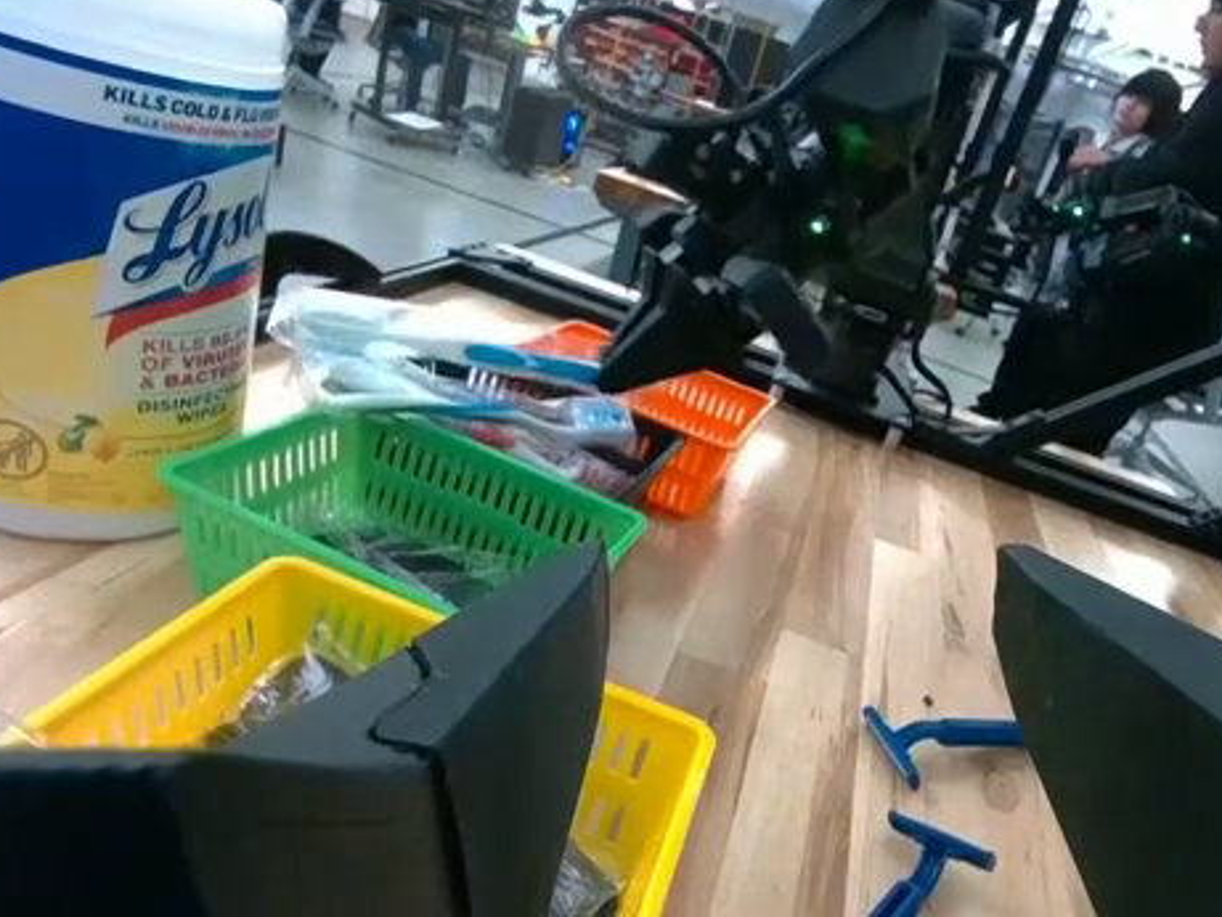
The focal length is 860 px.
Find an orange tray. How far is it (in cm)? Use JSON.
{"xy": [701, 404], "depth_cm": 60.4}
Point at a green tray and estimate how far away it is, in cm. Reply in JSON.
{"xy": [383, 467], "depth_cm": 40.6}
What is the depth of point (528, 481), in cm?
38.9
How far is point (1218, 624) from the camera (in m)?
0.63
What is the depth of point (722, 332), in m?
0.43
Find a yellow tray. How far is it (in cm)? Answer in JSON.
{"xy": [163, 693], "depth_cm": 23.6}
